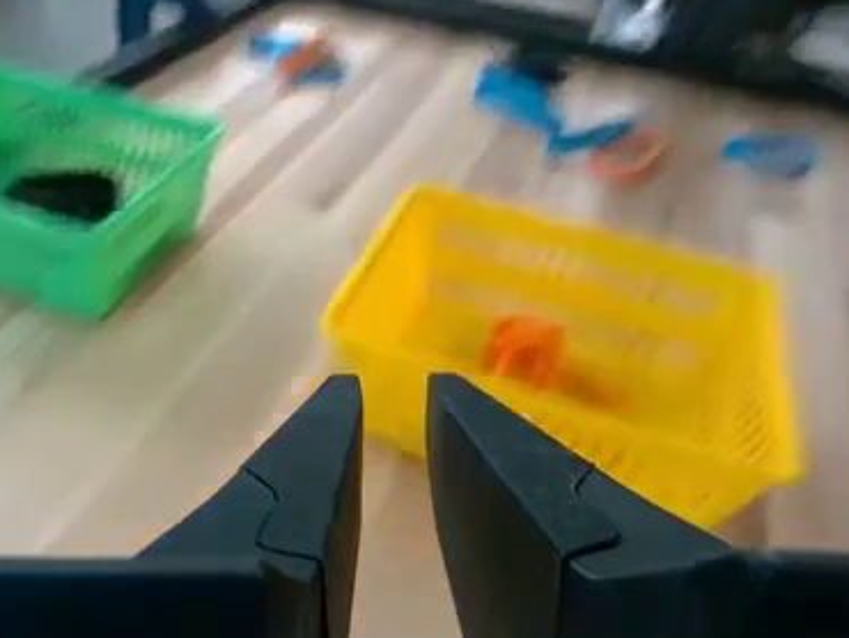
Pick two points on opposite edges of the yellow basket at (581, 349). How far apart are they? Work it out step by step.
True span ≈ 15.4 cm
Opposite edges: (333, 297), (797, 411)
Span in pixels = √((797 − 333)² + (411 − 297)²) = 478 px
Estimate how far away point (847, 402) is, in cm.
32.1
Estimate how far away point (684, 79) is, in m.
0.61
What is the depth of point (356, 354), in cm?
24.8
